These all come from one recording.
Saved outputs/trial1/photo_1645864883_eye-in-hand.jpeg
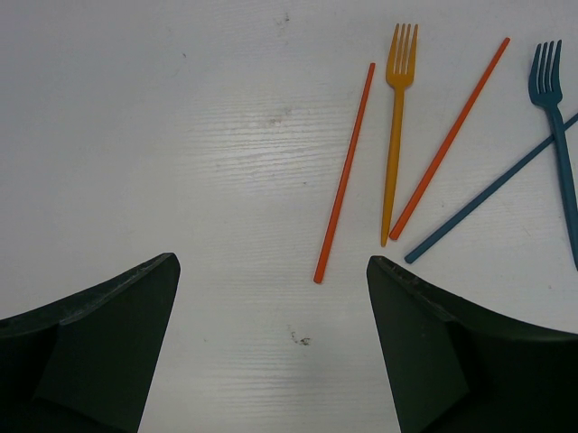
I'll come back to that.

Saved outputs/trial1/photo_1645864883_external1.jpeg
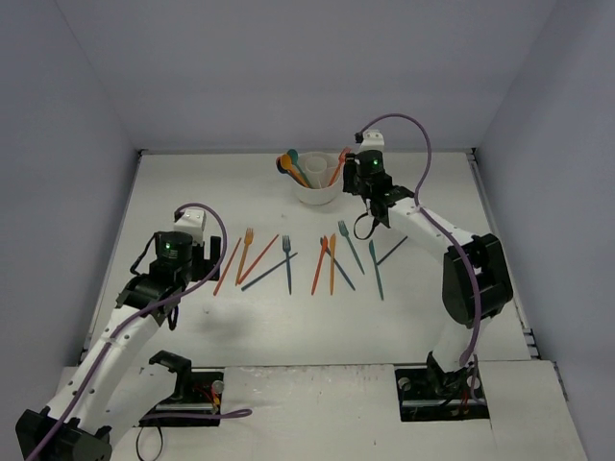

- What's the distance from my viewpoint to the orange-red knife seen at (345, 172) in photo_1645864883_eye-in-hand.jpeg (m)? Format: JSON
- {"value_m": 0.289}
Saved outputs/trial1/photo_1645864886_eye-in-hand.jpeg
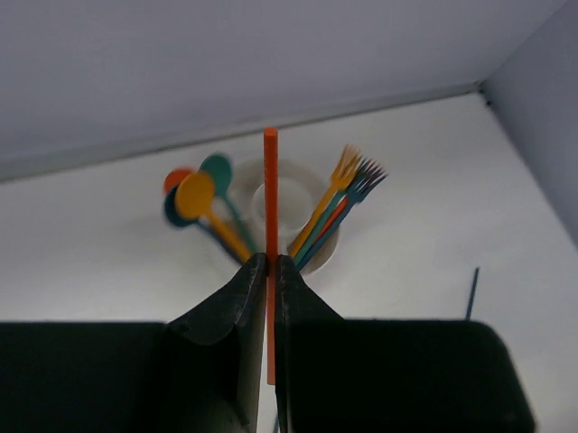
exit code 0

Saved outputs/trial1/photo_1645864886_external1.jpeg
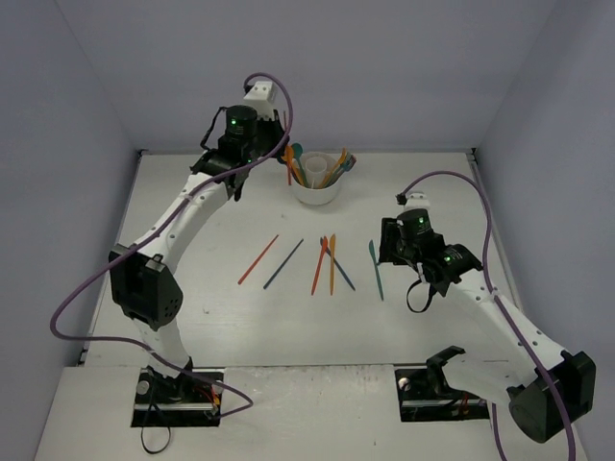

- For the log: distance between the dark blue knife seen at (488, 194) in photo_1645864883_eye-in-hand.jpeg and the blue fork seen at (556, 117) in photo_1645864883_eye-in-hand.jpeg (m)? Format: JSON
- {"value_m": 0.079}
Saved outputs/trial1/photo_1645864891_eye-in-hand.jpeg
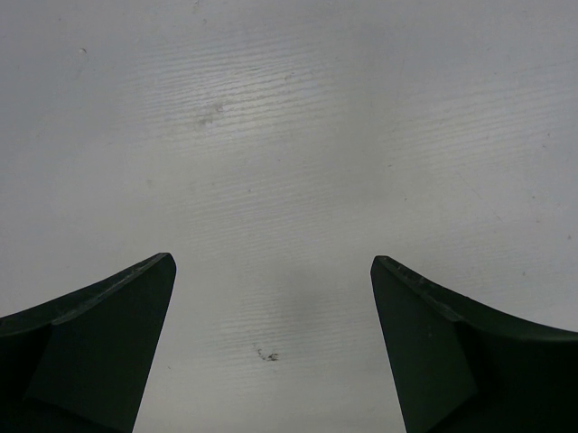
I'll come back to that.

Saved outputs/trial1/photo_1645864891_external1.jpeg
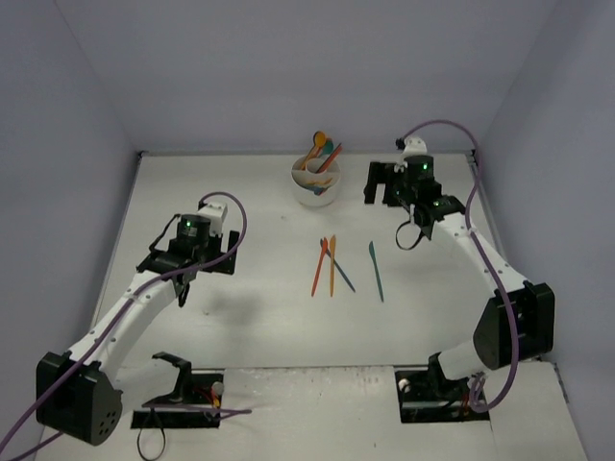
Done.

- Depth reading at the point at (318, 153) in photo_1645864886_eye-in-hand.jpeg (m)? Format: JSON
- {"value_m": 0.568}
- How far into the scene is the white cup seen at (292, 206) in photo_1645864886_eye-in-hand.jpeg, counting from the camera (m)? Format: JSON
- {"value_m": 0.441}
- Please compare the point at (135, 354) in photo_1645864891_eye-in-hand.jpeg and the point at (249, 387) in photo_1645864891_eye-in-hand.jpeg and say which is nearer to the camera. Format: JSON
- {"value": "point at (135, 354) in photo_1645864891_eye-in-hand.jpeg"}
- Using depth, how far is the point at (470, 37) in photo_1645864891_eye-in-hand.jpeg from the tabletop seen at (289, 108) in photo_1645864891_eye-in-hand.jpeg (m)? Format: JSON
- {"value_m": 0.131}
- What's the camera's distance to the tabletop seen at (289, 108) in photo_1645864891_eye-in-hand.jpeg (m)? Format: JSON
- {"value_m": 0.251}
